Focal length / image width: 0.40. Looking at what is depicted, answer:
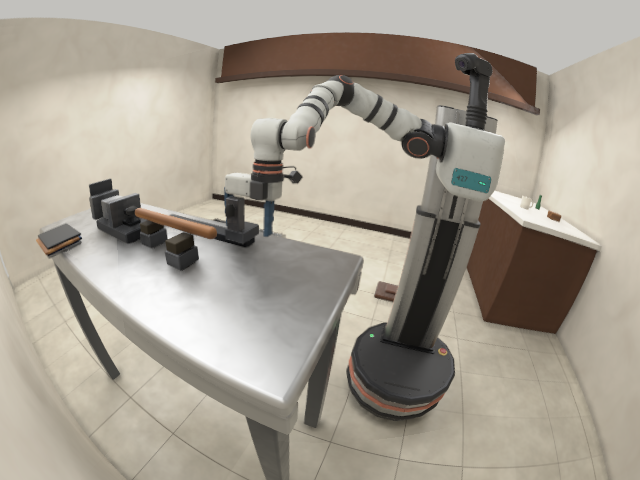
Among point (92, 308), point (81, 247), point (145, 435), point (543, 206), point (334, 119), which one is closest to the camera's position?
point (81, 247)

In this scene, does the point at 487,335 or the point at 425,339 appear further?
the point at 487,335

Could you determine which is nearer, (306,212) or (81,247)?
(81,247)

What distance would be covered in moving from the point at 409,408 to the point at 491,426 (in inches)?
21.15

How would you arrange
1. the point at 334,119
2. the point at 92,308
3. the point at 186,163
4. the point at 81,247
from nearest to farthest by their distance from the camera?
the point at 81,247 → the point at 92,308 → the point at 334,119 → the point at 186,163

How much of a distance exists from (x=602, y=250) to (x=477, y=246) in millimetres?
1247

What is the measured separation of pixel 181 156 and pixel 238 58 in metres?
1.531

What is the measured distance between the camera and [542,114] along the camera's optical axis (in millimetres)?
1916

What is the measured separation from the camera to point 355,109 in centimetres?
62.2

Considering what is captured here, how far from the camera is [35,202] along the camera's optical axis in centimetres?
127.8

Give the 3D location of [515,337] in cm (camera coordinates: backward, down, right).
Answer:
(-142.5, 71.9, 144.2)

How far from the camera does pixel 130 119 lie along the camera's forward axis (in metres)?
2.095

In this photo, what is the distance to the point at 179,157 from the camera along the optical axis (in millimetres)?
2988

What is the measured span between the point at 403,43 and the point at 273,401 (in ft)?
10.014

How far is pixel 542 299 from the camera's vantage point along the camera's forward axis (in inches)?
54.13

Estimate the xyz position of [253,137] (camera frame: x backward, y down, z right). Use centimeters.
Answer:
(-46.1, -19.8, -12.9)

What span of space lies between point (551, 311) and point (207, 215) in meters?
3.813

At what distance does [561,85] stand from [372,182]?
2.586m

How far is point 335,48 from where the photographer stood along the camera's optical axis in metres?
2.326

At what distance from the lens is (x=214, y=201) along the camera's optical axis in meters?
3.741

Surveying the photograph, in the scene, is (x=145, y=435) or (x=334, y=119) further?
(x=334, y=119)

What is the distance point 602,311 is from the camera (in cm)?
91.6

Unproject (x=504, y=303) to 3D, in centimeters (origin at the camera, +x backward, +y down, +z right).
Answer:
(-150.3, 46.2, 134.1)
